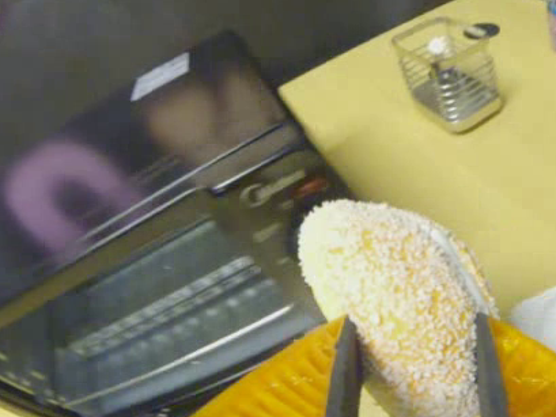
A string stretched from pixel (426,2) to the black toaster oven at (140,241) would measure 68.9 cm.
Looking at the black toaster oven at (140,241) and pixel (458,91), the one further back is pixel (458,91).
Seen from the camera, pixel (430,6) lies at a depth of 65.9 cm.
Along the camera's viewing axis, pixel (426,2) is 65.5 cm out.
Pixel (540,238) has a depth from the camera of 29.9 cm.
The vector from pixel (519,287) to pixel (355,110) has a length of 32.6 cm.
The distance from the camera to pixel (519,287) comes out to 28.4 cm.
